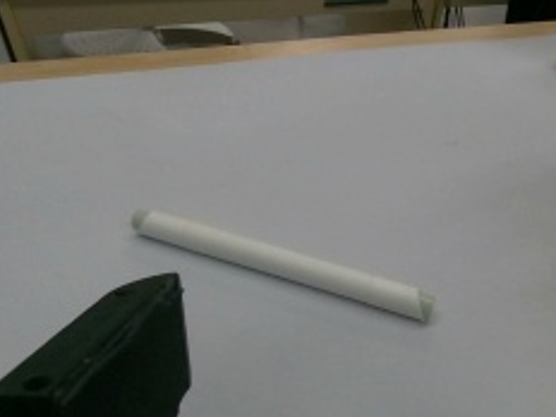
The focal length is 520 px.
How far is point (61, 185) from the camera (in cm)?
27.5
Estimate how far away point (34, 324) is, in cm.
20.3
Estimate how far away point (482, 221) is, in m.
0.28
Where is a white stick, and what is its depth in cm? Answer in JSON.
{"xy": [394, 295], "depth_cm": 21.9}
